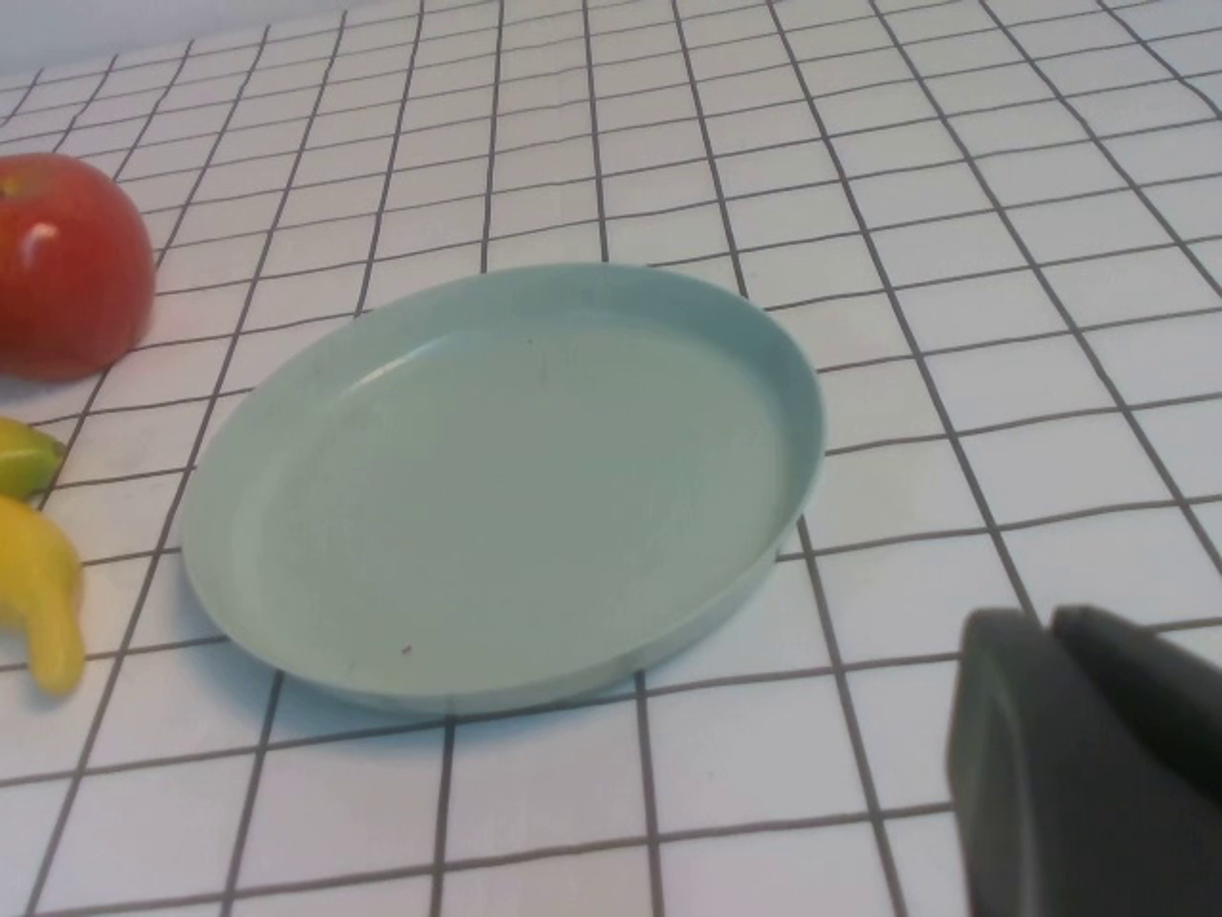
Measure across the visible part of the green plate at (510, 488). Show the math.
True span ≈ 19.5 cm
Edge pixels: (183, 546), (822, 435)
Span in the image = √((822 − 183)² + (546 − 435)²) = 649 px
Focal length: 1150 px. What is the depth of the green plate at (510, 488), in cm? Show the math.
Depth = focal length × true span ÷ span in the image = 1150 × 19.5 ÷ 649 = 34.6 cm
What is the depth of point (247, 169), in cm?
59.1
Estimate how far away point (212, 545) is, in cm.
35.6
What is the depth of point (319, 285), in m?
0.489
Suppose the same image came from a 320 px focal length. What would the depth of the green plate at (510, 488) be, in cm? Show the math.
Depth = focal length × true span ÷ span in the image = 320 × 19.5 ÷ 649 = 9.6 cm
